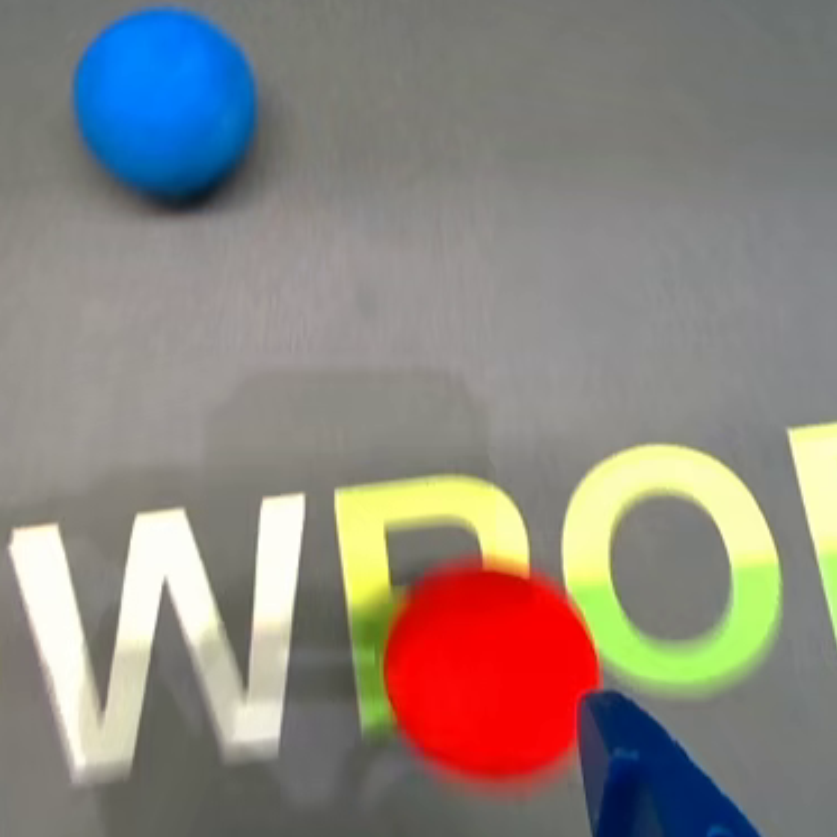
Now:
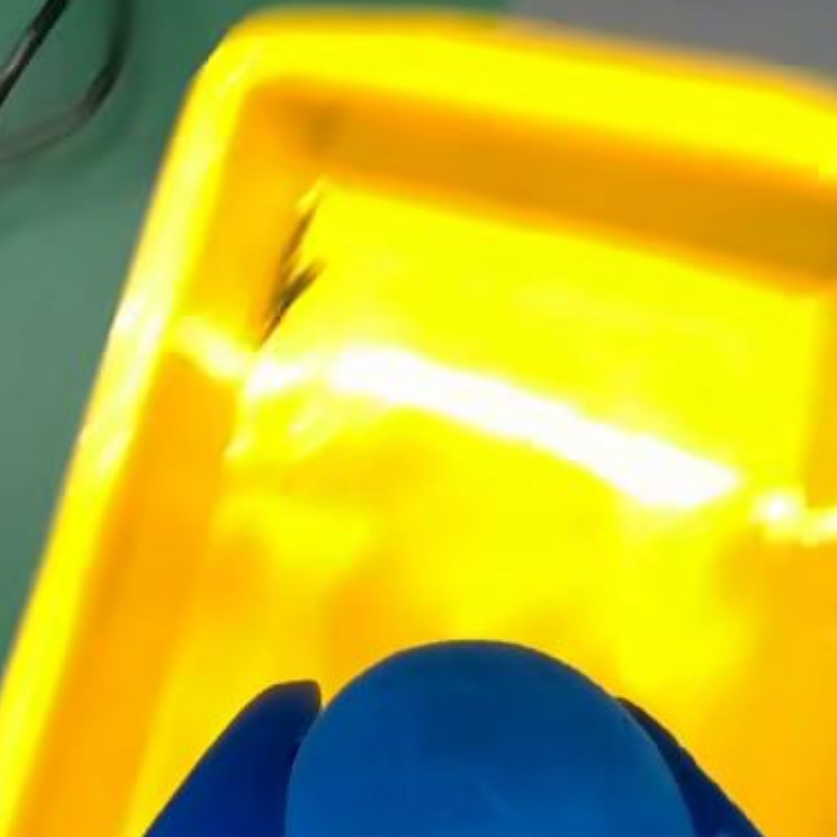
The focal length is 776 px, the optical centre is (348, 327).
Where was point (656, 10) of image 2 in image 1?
out of view
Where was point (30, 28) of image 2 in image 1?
out of view
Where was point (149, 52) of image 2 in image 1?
out of view
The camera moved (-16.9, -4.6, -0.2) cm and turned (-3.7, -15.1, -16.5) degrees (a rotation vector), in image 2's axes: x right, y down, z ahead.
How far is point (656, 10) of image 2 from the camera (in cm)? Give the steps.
Same point in image 1: out of view, so can't triangulate
Estimated depth ≈ 17.7 cm
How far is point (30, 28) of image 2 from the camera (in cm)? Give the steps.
Same point in image 1: out of view, so can't triangulate
Estimated depth ≈ 20.0 cm
